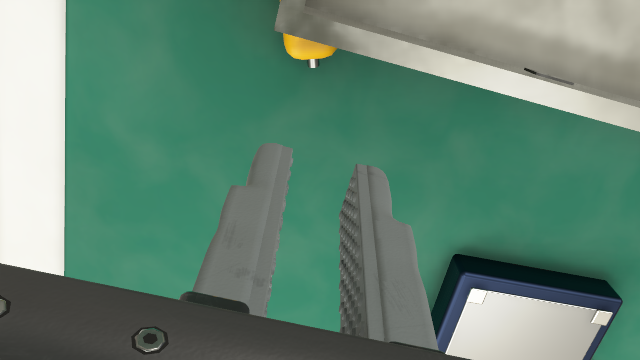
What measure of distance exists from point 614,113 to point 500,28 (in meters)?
0.06

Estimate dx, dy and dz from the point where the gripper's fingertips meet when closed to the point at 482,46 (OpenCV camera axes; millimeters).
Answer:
(71, -58, 59)

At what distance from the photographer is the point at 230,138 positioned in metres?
0.28

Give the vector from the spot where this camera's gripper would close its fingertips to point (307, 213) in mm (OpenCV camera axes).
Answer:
(-6, 19, 135)

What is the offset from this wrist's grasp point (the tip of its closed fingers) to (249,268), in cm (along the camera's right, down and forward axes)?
(-1.3, 1.7, -6.0)

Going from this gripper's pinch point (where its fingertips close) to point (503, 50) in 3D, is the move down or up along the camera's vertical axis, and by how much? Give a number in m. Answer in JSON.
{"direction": "up", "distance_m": 0.057}

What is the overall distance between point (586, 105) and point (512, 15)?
0.186 ft

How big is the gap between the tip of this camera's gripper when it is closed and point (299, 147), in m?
0.12

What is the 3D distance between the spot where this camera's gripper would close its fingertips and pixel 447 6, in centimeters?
10.6

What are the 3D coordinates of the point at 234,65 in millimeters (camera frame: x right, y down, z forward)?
(-43, -58, 264)

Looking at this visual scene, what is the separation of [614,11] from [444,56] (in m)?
0.10

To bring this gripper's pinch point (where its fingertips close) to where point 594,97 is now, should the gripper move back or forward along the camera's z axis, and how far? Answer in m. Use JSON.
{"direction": "forward", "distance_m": 0.020}

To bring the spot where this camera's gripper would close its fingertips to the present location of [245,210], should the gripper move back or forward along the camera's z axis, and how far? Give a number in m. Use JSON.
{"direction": "back", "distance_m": 0.043}

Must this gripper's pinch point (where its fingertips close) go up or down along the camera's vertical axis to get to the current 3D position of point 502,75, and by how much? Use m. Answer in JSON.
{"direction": "up", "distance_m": 0.037}

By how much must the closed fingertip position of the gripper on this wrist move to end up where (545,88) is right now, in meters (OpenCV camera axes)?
(0.080, -0.033, 0.018)

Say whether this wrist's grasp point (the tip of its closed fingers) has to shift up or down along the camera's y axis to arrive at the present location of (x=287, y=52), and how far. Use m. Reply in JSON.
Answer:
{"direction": "up", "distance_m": 0.061}

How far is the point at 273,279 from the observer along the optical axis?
31.9 cm

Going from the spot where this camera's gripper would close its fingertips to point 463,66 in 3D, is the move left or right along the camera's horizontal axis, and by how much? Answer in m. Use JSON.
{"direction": "right", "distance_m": 0.050}

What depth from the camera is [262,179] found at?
0.14 metres

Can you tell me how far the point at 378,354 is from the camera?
7.7cm
